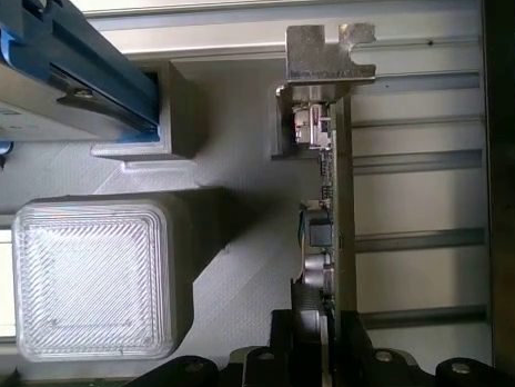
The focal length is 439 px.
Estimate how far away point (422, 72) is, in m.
0.22
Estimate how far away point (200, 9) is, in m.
0.22
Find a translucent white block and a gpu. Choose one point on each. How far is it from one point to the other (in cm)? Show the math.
Translucent white block: pixel (100, 279), depth ≈ 7.1 cm
Gpu: pixel (341, 198), depth ≈ 14.0 cm
Difference across the image ≈ 5.0 cm
Depth difference = 14.0 − 7.1 = 6.9 cm
Distance = √(difference across the image² + depth difference²) = √(5.0² + 6.9²) = 8.5 cm
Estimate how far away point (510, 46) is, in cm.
19.9
